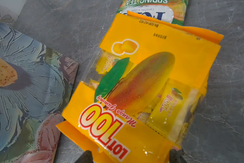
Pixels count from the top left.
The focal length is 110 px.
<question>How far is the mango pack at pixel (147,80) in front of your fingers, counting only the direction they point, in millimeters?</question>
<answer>51 millimeters</answer>
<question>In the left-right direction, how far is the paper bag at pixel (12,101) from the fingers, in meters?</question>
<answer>0.146 meters to the left</answer>
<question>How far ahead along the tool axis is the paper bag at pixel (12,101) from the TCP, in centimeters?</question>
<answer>6.0 centimeters</answer>
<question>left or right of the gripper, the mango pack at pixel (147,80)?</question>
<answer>right</answer>
